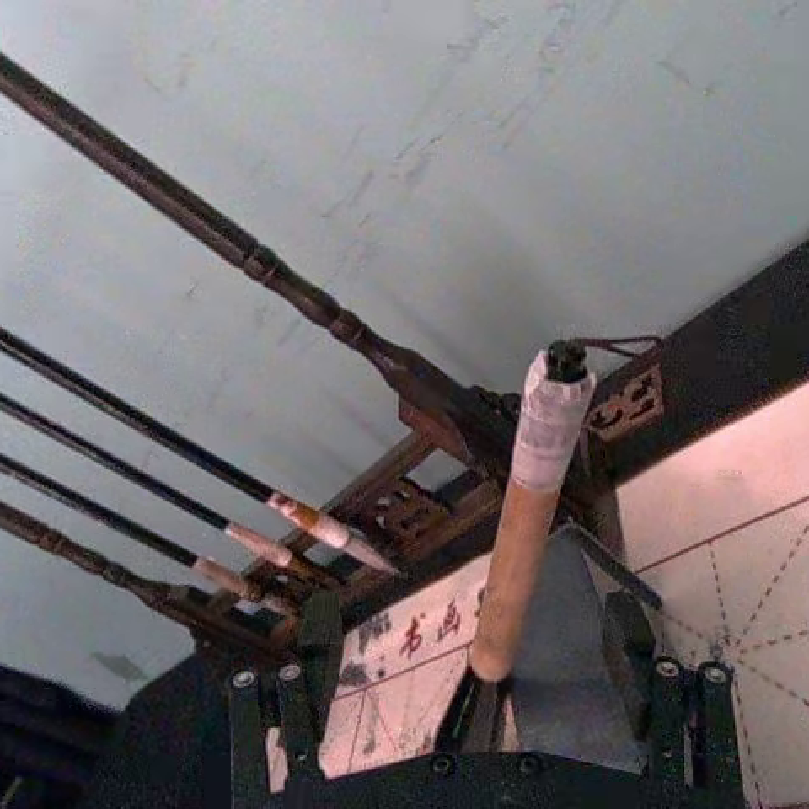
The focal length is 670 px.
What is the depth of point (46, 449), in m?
0.537
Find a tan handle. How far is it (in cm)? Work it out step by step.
Position in the image: (526, 514)
Edge pixels: (489, 576), (533, 588)
Size in the image = sqrt((533 - 489)^2 + (588 - 576)^2) = 46 px
True size ≈ 1.2 cm
Depth = focal length * true size / size in the image = 670 * 1.2 / 46 = 17.5 cm
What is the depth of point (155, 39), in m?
0.305
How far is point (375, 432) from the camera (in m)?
0.472
